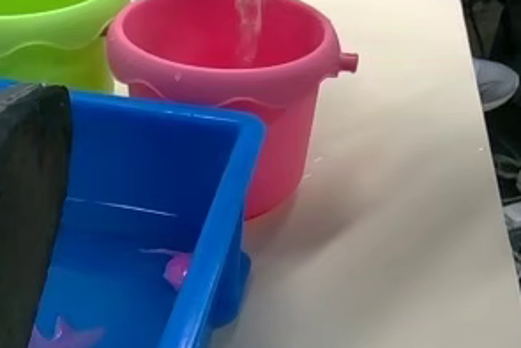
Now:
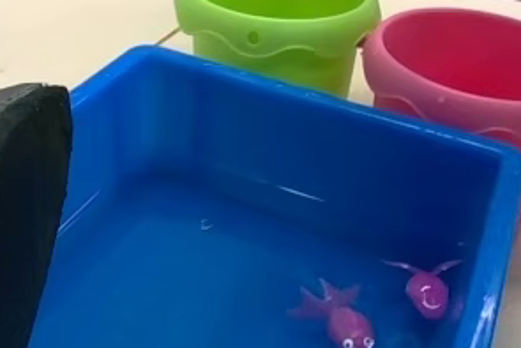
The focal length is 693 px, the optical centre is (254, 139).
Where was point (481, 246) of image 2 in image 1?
[208, 218]
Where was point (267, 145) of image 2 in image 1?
hidden
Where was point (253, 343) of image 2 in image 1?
out of view
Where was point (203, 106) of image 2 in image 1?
out of view
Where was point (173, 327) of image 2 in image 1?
out of view
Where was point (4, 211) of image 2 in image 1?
on the gripper
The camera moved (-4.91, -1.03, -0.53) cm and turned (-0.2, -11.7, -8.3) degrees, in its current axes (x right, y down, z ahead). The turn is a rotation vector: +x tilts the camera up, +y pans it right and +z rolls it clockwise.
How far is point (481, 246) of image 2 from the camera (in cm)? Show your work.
In image 1: (208, 218)
Lens distortion: small
With the camera's turn undone = (208, 218) rotated by (0.2, 11.7, 8.3) degrees = (339, 219)
Parallax in x = 339 - 481 = -142 px
Pixels from centre = 339 - 254 = 85 px
Depth = (focal length * move right - pixels from centre * move ahead) / parallax = (693 * (-4.91) - 85 * (-0.53)) / (-142) = (-3402.63 - (-45.05)) / (-142) = -3357.58 / (-142) = 23.6 cm
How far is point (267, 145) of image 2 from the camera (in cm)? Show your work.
In image 1: hidden, so can't triangulate
Estimated depth ≈ 32.0 cm
